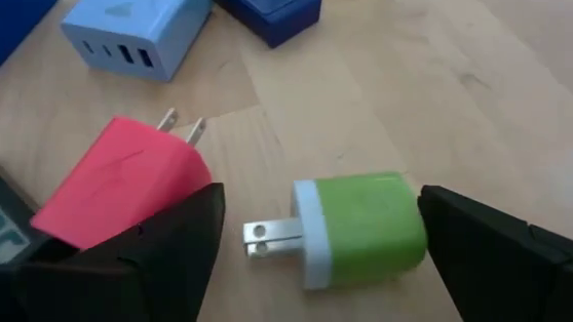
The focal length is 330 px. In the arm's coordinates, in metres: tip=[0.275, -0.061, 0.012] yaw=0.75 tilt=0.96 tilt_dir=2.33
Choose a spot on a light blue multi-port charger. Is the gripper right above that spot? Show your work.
Light blue multi-port charger: at (142, 9)
Going straight down, the gripper lands at: (319, 195)
Error right in the picture ≈ -0.074 m
Error up in the picture ≈ 0.084 m
Picture right, in the arm's axes = (cos(yaw), sin(yaw)) = (cos(0.75), sin(0.75)) = (0.732, 0.682)
Picture up, in the arm's axes = (-sin(yaw), cos(yaw)) = (-0.682, 0.732)
Move = error right * picture right + error up * picture up = -0.074 * (0.732, 0.682) + 0.084 * (-0.682, 0.732) = (-0.111, 0.011) m
Target = tip + move = (0.275, -0.061) + (-0.111, 0.011) = (0.164, -0.050) m
Distance to move = sqrt((-0.111)^2 + 0.011^2) = 0.112 m
Lined up (within 0.02 m)? 0.112 >= 0.02, so no
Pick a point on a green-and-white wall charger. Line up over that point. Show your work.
Green-and-white wall charger: at (352, 229)
Going straight down, the gripper lands at: (319, 195)
Error right in the picture ≈ 0.008 m
Error up in the picture ≈ -0.015 m
Picture right, in the arm's axes = (cos(yaw), sin(yaw)) = (cos(0.75), sin(0.75)) = (0.732, 0.682)
Picture up, in the arm's axes = (-sin(yaw), cos(yaw)) = (-0.682, 0.732)
Move = error right * picture right + error up * picture up = 0.008 * (0.732, 0.682) + (-0.015) * (-0.682, 0.732) = (0.016, -0.006) m
Target = tip + move = (0.275, -0.061) + (0.016, -0.006) = (0.291, -0.067) m
Distance to move = sqrt(0.016^2 + (-0.006)^2) = 0.017 m
Lined up to begin with (within 0.02 m)? 0.017 < 0.02, so yes
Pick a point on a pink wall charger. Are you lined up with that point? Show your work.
Pink wall charger: at (121, 184)
Going straight down, the gripper lands at: (319, 195)
Error right in the picture ≈ -0.058 m
Error up in the picture ≈ -0.003 m
Picture right, in the arm's axes = (cos(yaw), sin(yaw)) = (cos(0.75), sin(0.75)) = (0.732, 0.682)
Picture up, in the arm's axes = (-sin(yaw), cos(yaw)) = (-0.682, 0.732)
Move = error right * picture right + error up * picture up = -0.058 * (0.732, 0.682) + (-0.003) * (-0.682, 0.732) = (-0.040, -0.042) m
Target = tip + move = (0.275, -0.061) + (-0.040, -0.042) = (0.235, -0.103) m
Distance to move = sqrt((-0.040)^2 + (-0.042)^2) = 0.058 m
Lined up (within 0.02 m)? 0.058 >= 0.02, so no
